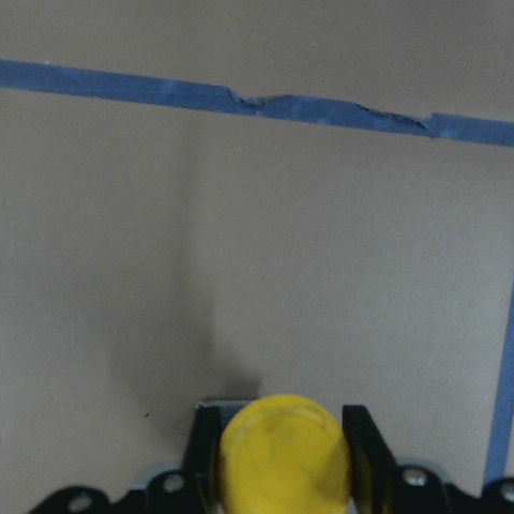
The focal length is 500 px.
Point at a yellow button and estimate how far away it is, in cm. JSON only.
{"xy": [285, 460], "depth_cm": 13.8}
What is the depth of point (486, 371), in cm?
21.8
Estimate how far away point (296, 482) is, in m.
0.14
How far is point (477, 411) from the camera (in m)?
0.22
